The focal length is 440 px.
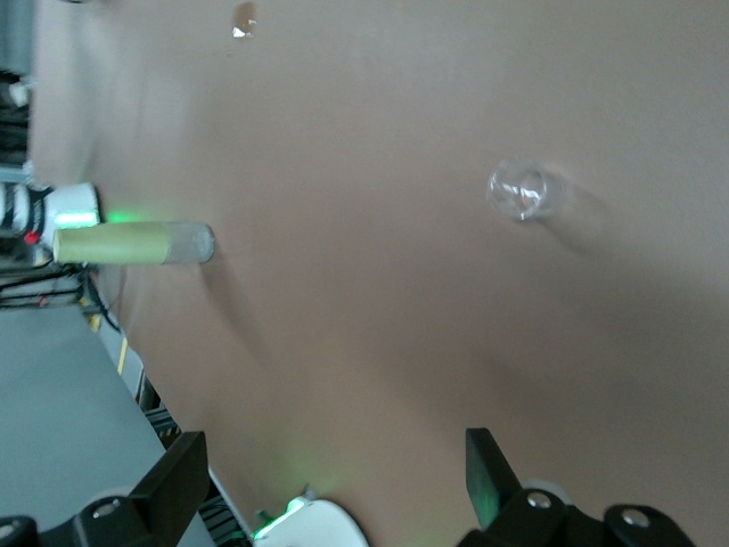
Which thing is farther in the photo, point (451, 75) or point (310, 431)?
point (310, 431)

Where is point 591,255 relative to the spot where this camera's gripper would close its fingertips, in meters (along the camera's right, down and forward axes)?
(0.208, -0.077, 0.221)

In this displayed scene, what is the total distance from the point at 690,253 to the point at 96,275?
51.08 inches

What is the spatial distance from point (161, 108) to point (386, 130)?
1.948ft

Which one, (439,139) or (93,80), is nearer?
(439,139)

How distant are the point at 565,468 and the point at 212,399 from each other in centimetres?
63.1

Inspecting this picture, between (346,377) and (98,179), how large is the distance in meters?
0.942

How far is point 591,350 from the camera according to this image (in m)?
0.390

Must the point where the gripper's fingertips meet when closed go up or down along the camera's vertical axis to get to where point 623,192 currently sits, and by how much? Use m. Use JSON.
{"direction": "up", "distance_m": 0.129}

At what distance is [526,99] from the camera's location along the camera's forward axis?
413mm

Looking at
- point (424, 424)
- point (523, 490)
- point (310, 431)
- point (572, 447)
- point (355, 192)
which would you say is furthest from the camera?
point (310, 431)

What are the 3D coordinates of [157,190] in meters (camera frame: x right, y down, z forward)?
(-0.438, -0.177, 0.917)

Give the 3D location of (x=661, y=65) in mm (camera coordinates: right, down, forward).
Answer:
(231, -165, 344)

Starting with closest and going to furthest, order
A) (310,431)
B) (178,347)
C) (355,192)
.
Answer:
1. (355,192)
2. (310,431)
3. (178,347)

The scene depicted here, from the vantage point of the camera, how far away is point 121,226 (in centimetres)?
67.5

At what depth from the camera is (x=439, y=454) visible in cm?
50.1

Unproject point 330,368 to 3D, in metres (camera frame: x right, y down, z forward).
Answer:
(-0.050, 0.129, 0.609)

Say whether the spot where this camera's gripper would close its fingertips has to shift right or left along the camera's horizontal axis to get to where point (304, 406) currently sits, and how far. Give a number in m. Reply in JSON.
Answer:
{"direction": "left", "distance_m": 0.081}

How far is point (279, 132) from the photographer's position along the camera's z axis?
650 mm

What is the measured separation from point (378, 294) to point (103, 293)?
0.944 metres

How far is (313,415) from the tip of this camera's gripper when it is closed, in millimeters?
500

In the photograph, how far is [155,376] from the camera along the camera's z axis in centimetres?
97.7

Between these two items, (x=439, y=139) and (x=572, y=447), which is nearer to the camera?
(x=572, y=447)

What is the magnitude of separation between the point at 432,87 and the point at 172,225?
1.627 feet

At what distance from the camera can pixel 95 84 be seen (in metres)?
1.111

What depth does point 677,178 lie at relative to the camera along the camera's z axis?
0.342m

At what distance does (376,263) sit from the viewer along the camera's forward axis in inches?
21.41
